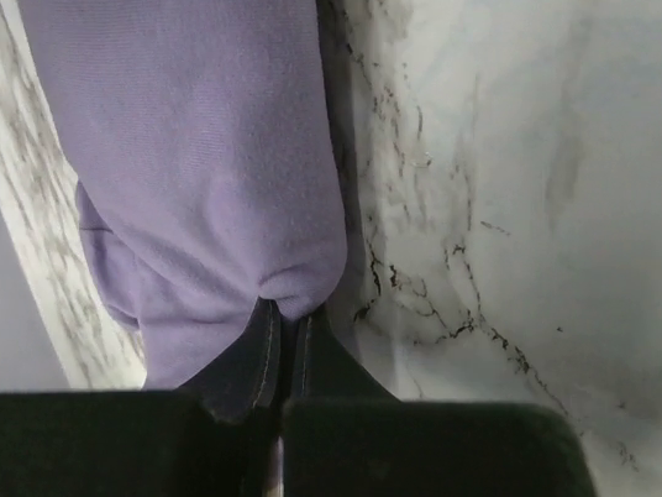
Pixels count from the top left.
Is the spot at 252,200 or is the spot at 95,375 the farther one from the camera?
the spot at 95,375

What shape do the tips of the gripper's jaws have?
Tapered, narrowing toward the tips

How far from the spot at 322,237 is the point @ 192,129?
0.045 metres

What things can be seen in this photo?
Purple fabric, dark gripper jaws, a marble-patterned surface

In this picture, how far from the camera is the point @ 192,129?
0.127 metres

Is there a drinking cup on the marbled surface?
No, there isn't.

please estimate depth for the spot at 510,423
0.033 metres

